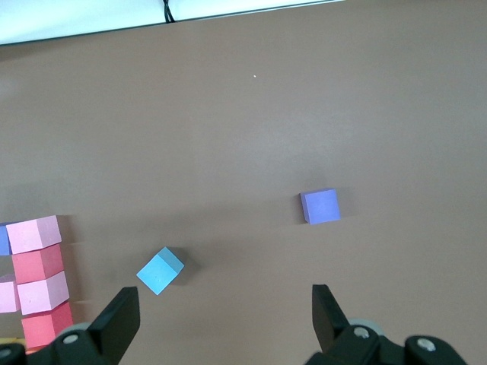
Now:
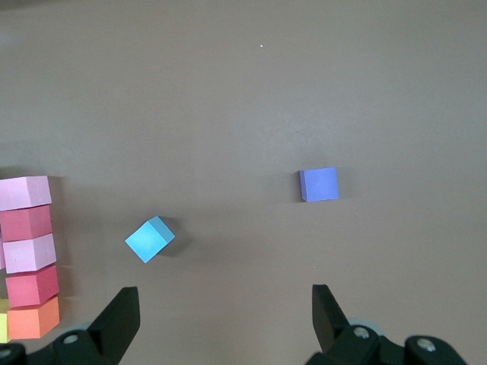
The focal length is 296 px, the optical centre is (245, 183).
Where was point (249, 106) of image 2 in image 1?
[247, 134]
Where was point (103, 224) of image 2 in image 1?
[113, 258]
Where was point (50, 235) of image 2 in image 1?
[62, 273]
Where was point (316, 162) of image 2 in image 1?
[315, 184]
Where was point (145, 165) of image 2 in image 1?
[151, 198]
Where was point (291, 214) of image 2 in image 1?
[295, 236]
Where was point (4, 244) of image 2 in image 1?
[19, 286]
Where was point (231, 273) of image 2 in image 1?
[241, 297]
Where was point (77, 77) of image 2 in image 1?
[79, 119]
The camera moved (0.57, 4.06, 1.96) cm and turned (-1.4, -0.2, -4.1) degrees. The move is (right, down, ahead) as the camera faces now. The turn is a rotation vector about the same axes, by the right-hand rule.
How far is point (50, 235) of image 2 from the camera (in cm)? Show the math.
Match in image 1: (62, 273)
Lens distortion: small
Without the rotation = (62, 273) rotated by (1.4, 0.2, 4.1) degrees = (59, 252)
Shift in y = 252 − 235 = 17 px
Pixels from centre = 252 − 183 = 69 px
Depth = (focal length × move down − pixels from centre × move ahead) / shift = (296 × 4.06 − 69 × 1.96) / 17 = (1201.76 − 135.24) / 17 = 1066.52 / 17 = 62.7 cm
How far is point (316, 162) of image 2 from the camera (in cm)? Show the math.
Match in image 1: (315, 184)
Lens distortion: small
Without the rotation = (315, 184) rotated by (1.4, 0.2, 4.1) degrees = (316, 182)
Shift in y = 182 − 162 = 20 px
Pixels from centre = 182 − 183 = -1 px
Depth = (focal length × move down − pixels from centre × move ahead) / shift = (296 × 4.06 − (-1) × 1.96) / 20 = (1201.76 − (-1.96)) / 20 = 1203.72 / 20 = 60.2 cm
